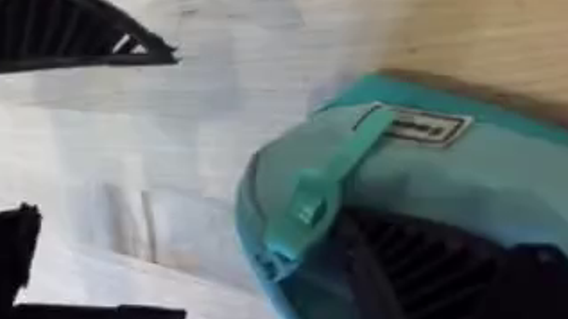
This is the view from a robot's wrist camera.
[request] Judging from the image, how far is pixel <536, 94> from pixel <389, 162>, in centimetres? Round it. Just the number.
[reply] 6
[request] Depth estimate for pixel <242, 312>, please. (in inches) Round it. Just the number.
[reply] 14
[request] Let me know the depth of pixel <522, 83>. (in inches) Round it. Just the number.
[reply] 10
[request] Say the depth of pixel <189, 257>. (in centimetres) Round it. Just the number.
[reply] 37
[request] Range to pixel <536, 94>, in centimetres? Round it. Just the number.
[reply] 25
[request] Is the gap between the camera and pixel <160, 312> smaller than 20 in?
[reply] yep
